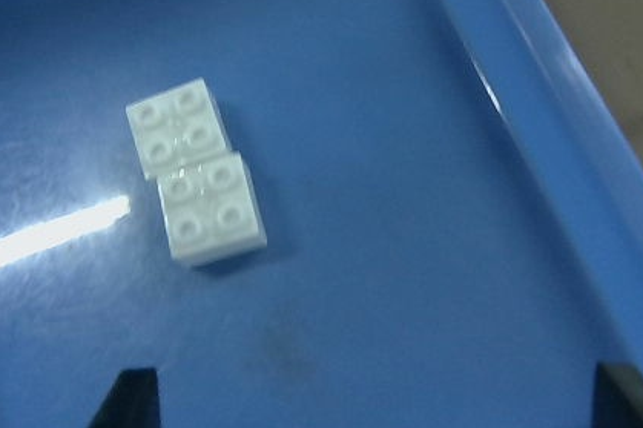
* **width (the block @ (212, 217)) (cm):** 3
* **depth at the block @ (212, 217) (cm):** 25
